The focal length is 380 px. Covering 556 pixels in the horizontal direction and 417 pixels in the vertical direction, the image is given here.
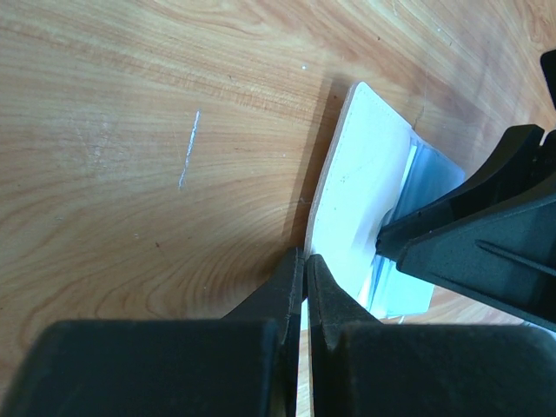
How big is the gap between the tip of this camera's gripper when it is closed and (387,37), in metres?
0.100

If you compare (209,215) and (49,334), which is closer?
(49,334)

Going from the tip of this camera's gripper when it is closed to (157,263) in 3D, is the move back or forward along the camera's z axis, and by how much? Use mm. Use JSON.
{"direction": "back", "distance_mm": 37}

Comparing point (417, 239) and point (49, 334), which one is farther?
point (417, 239)

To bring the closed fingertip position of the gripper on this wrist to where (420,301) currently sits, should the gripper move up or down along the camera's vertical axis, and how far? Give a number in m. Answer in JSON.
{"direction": "down", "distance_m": 0.040}

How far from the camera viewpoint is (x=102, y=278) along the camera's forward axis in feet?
0.333

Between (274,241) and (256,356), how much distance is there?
0.108 m

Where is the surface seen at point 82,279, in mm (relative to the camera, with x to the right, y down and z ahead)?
(-49, 18, 98)

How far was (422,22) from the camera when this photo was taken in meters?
0.174

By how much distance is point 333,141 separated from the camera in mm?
144

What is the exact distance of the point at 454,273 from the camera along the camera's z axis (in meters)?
0.158

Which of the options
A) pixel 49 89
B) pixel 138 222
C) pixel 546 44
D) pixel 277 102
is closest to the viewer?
pixel 49 89

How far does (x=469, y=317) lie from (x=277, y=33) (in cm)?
36.1

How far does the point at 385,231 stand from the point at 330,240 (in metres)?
0.041

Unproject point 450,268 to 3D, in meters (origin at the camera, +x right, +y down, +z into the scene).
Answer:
(0.075, 0.026, 0.157)

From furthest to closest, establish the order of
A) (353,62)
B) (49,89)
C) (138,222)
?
(353,62) → (138,222) → (49,89)

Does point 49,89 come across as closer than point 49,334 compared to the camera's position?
No

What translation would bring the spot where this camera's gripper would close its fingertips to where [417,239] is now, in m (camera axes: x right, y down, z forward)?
(0.049, -0.007, 0.008)

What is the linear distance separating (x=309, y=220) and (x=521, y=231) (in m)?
0.096

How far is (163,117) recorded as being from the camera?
0.101m

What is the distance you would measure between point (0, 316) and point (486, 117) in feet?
0.957

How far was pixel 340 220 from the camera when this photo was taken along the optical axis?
15.7 centimetres

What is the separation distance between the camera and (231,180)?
122 mm

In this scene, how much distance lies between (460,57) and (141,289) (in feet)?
0.680

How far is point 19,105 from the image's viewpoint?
8.0 cm

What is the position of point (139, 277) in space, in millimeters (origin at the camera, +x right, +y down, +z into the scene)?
(-39, 19, 108)

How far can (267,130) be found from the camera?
12.6 centimetres
